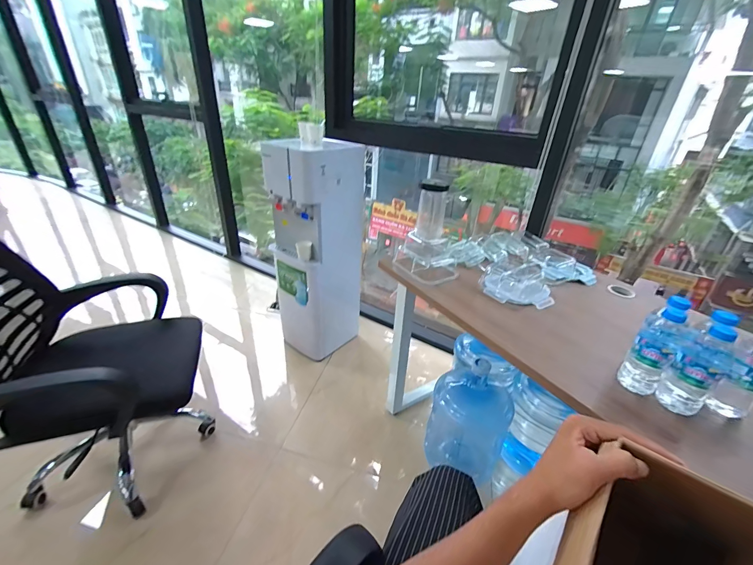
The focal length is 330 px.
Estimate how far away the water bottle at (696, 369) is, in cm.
55.1
